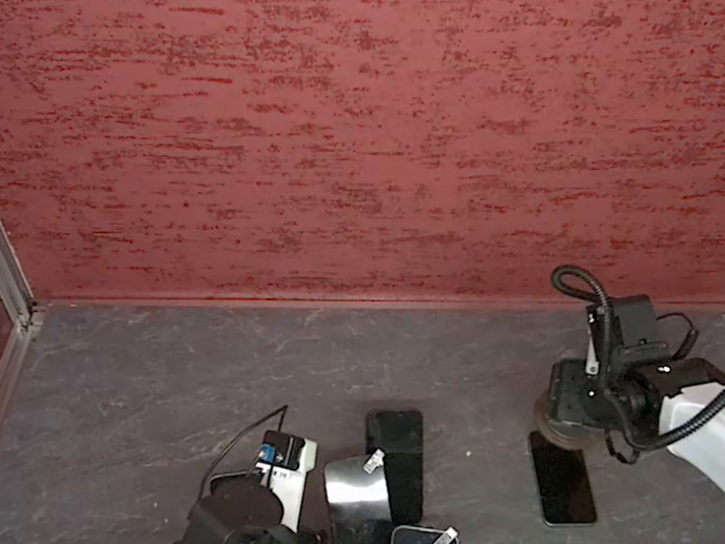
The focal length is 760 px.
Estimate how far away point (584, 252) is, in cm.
118.6
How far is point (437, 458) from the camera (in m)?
1.06
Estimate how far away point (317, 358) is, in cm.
117.0
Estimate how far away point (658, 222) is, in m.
1.14
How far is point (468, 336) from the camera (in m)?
1.20
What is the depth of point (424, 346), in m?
1.19
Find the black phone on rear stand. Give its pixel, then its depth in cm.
(402, 434), 93.8 cm
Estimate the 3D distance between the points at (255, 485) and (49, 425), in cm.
59.1
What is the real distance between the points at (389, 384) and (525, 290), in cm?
29.4
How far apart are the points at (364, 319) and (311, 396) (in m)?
0.17
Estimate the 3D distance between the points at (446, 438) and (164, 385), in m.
0.42
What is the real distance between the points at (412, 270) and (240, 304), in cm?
28.8
